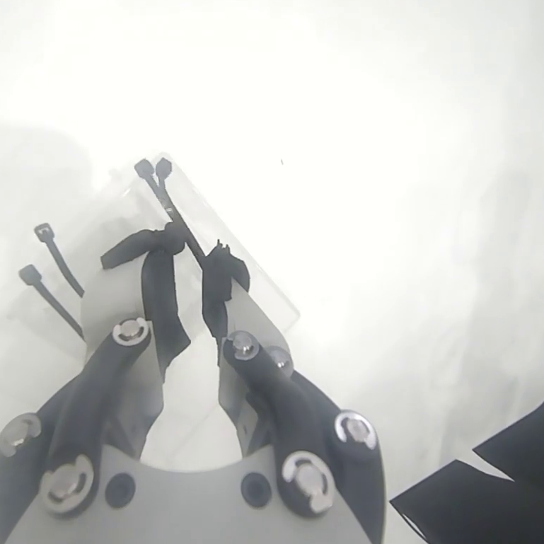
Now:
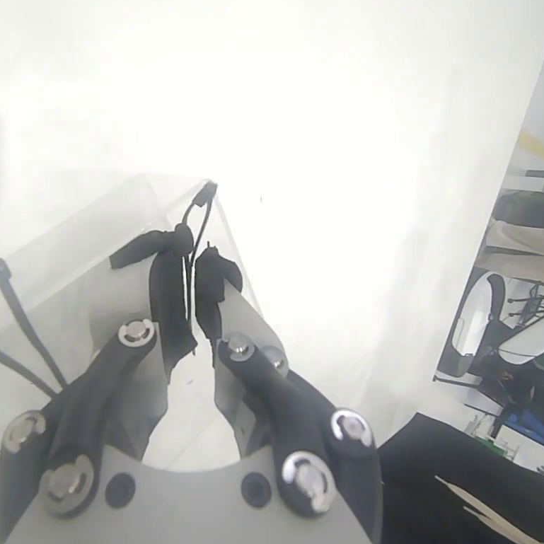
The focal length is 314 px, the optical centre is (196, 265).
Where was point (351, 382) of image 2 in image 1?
[436, 359]
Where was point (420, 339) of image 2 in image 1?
[539, 307]
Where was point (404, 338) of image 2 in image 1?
[513, 306]
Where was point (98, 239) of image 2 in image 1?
[116, 221]
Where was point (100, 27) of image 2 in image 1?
[87, 26]
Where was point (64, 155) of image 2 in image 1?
[73, 150]
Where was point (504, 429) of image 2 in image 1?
out of view
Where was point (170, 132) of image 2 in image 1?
[169, 110]
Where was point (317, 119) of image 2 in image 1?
[341, 64]
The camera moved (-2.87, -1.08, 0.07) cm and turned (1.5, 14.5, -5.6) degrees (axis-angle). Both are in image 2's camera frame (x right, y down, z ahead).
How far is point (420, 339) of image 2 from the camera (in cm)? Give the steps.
Match in image 1: (539, 307)
Lens distortion: small
Without the rotation = (539, 307) rotated by (-1.5, -14.5, 5.6) degrees = (397, 330)
Disparity in x = 397 − 420 = -23 px
Pixels from centre = 397 − 196 = 201 px
Depth = (focal length × move right − pixels from centre × move ahead) / disparity = (314 × (-2.87) − 201 × 0.07) / (-23) = (-901.18 − 14.07) / (-23) = -915.25 / (-23) = 39.8 cm
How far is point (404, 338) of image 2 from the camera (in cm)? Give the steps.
Match in image 1: (513, 306)
Lens distortion: small
Without the rotation = (513, 306) rotated by (-1.5, -14.5, 5.6) degrees = (379, 328)
Disparity in x = 379 − 404 = -25 px
Pixels from centre = 379 − 196 = 183 px
Depth = (focal length × move right − pixels from centre × move ahead) / disparity = (314 × (-2.87) − 183 × 0.07) / (-25) = (-901.18 − 12.81) / (-25) = -913.99 / (-25) = 36.6 cm
